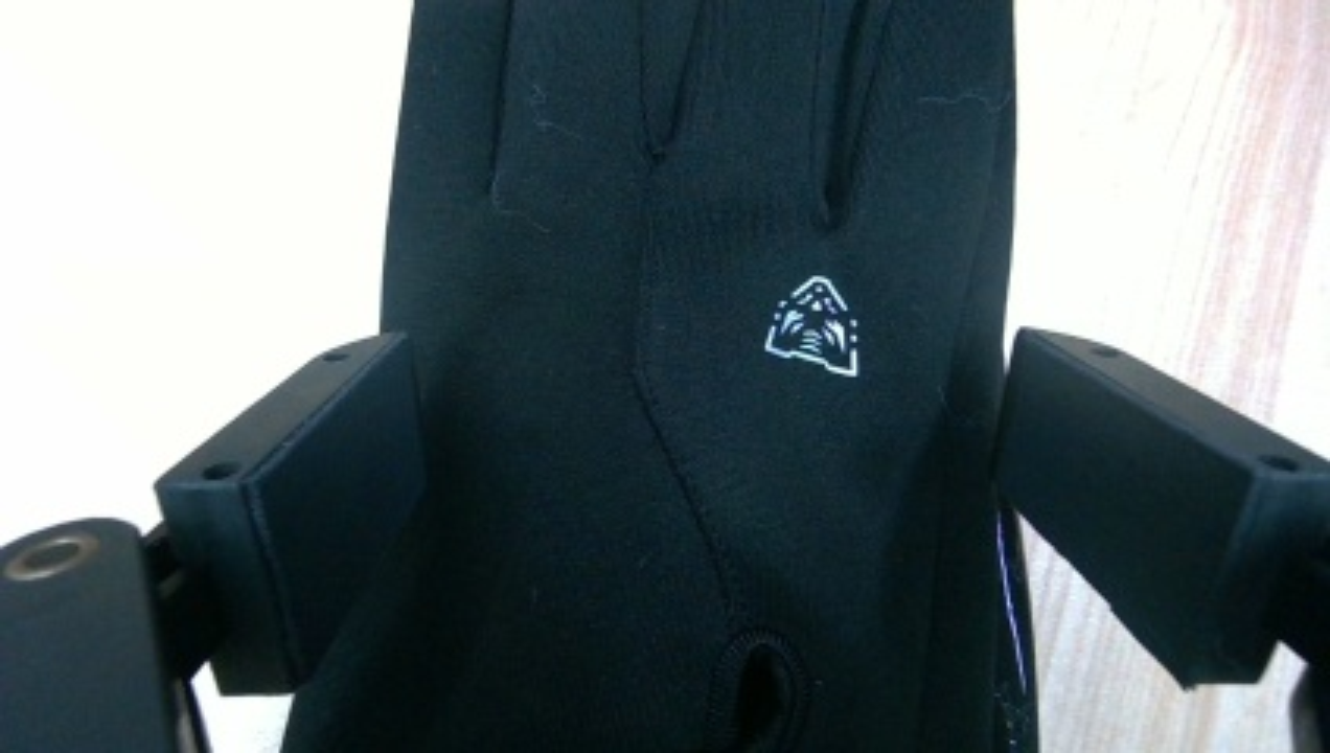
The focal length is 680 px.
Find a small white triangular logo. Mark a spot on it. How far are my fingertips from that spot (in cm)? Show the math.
Where the fingertips would meet: pixel (726, 388), depth ≈ 11.2 cm
Small white triangular logo: pixel (813, 327), depth ≈ 10.5 cm
Forward = object depth - fingertip depth = 10.5 - 11.2 = -0.7 cm
Right of the fingertips ≈ 1.3 cm
Down from the fingertips ≈ -0.9 cm
Total distance = √(forward² + right² + down²) = √((-0.7)² + 1.3² + (-0.9)²) = 1.7 cm
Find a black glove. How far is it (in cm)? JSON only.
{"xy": [691, 390], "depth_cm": 10.3}
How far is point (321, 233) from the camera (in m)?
0.124
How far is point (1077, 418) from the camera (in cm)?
8.1
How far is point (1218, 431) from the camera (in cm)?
6.6
